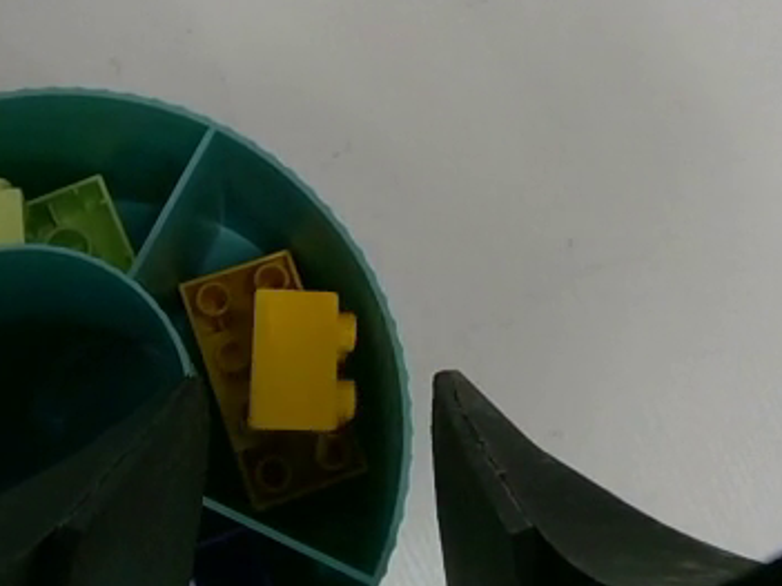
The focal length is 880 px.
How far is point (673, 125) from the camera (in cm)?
31.5
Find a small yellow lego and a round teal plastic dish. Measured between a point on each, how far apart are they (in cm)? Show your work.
Small yellow lego: at (304, 339), depth ≈ 19.8 cm
Round teal plastic dish: at (203, 201), depth ≈ 21.2 cm
Gap across the image ≈ 4.1 cm
Depth gap = 21.2 - 19.8 = 1.4 cm
Total distance = √(gap across the image² + depth gap²) = √(4.1² + 1.4²) = 4.3 cm
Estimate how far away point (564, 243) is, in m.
0.30
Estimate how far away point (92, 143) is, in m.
0.22
